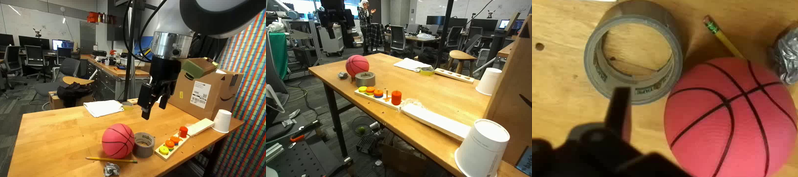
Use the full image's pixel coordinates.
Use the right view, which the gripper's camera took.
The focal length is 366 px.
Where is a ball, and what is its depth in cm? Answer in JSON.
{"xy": [731, 121], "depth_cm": 28.1}
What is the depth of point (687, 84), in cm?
31.5
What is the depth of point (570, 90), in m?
0.403
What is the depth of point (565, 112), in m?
0.415
